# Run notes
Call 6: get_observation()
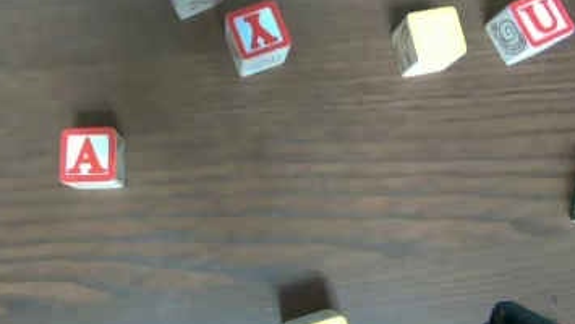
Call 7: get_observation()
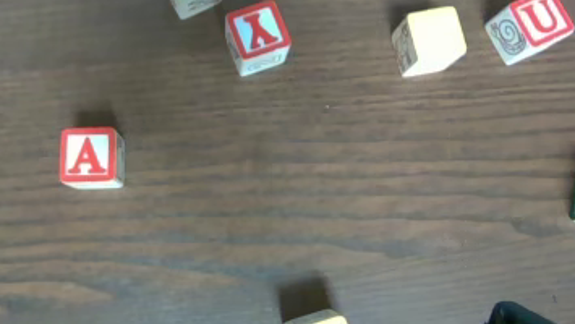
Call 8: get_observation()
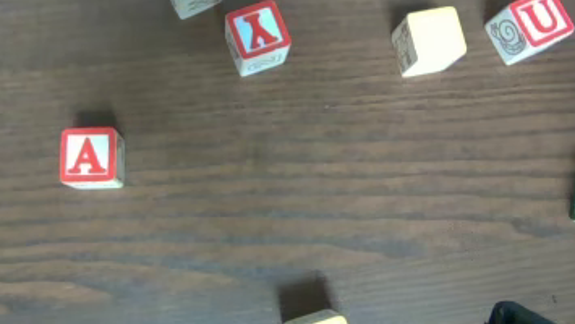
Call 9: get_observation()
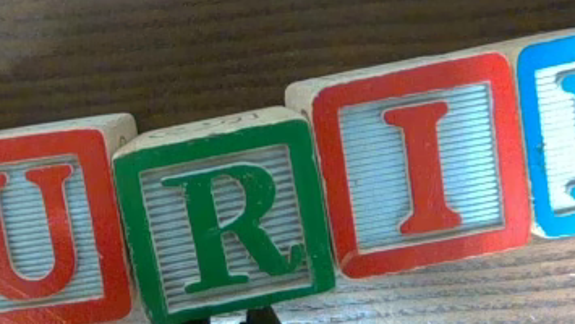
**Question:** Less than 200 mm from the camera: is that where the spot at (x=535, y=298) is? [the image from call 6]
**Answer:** no

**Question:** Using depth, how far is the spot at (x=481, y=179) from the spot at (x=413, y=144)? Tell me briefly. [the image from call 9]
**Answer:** Around 12 mm.

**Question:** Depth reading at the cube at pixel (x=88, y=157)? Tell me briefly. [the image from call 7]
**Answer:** The depth is 276 mm.

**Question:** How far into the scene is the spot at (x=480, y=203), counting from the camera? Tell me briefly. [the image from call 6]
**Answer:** Estimated at 332 mm.

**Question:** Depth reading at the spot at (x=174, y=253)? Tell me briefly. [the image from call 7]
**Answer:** Approximately 304 mm.

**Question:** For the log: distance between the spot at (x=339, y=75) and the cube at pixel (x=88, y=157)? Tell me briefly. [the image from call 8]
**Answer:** It's about 160 mm.

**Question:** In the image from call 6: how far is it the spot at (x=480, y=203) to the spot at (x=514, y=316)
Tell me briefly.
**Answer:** I'd say 252 mm.

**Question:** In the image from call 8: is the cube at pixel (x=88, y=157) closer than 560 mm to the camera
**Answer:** yes

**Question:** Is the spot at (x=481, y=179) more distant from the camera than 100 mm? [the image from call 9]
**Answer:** no

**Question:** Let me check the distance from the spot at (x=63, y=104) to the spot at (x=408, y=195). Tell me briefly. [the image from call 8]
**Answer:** It comes to 217 mm.

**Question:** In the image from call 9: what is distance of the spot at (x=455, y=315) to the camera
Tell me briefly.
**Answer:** Roughly 120 mm from the viewpoint.

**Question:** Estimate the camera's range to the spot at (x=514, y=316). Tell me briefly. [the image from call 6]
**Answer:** Depth: 91 mm.

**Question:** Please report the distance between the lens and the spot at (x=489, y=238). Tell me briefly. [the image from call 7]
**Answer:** Around 330 mm.

